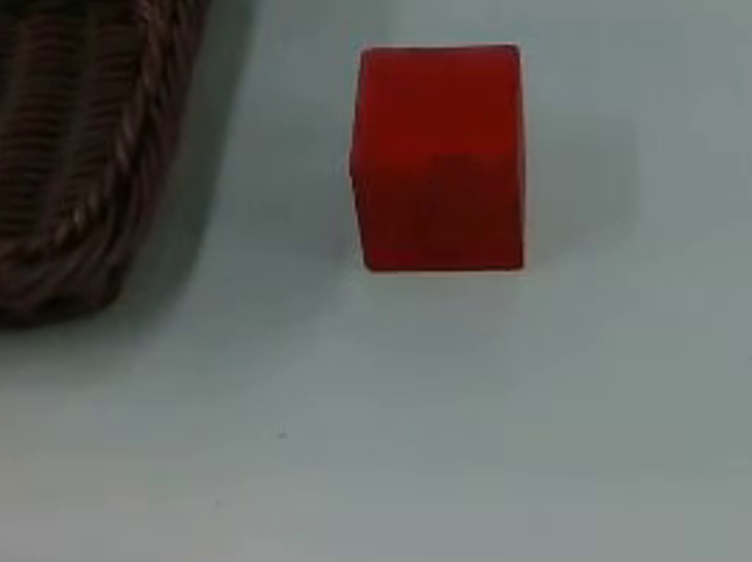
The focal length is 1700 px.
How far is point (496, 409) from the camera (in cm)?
48.5
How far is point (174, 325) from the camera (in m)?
0.510
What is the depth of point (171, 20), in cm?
50.4
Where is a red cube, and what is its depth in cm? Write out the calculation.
Pixel: (440, 113)
Opposite edges: (437, 48), (437, 269)
Apparent size = 269 − 48 = 221 px
Real size ≈ 6.6 cm
Distance = focal length × real size / apparent size = 1700 × 6.6 / 221 = 50.8 cm
